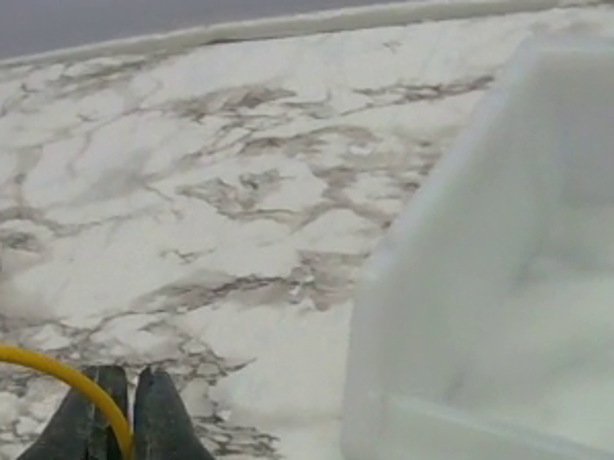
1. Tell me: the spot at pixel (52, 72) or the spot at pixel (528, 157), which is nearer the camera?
spot at pixel (528, 157)
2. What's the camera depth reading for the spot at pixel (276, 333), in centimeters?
41.3
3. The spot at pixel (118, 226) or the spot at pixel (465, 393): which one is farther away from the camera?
spot at pixel (118, 226)
